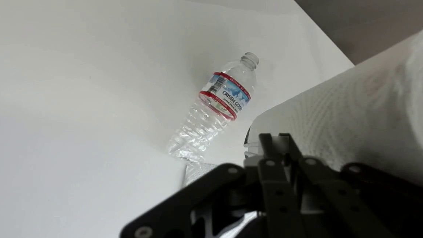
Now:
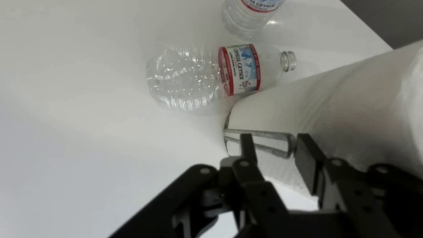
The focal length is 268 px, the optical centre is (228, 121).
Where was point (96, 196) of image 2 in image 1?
[6, 170]
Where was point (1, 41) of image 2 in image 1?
out of view
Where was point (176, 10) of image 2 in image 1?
out of view
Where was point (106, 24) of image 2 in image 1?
out of view
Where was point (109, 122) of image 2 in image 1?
[11, 88]
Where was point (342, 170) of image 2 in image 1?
on the gripper
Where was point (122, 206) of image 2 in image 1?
[41, 177]
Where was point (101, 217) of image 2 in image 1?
[16, 191]
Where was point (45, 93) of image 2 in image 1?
out of view
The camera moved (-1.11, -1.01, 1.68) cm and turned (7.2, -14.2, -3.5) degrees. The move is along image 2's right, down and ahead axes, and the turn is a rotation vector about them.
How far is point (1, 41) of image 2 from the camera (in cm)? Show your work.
Same point in image 1: out of view, so can't triangulate
Estimated depth ≈ 33.5 cm
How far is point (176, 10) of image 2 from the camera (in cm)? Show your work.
Same point in image 1: out of view, so can't triangulate
Estimated depth ≈ 37.7 cm
